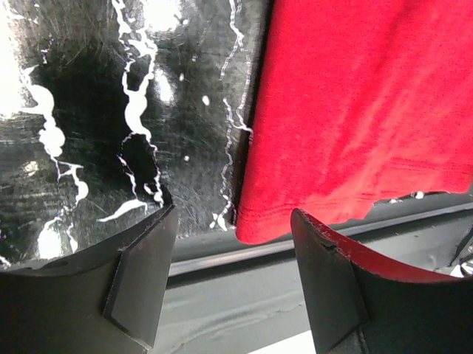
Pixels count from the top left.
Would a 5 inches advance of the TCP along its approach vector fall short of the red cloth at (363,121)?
no
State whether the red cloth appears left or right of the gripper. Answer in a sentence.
The answer is right.
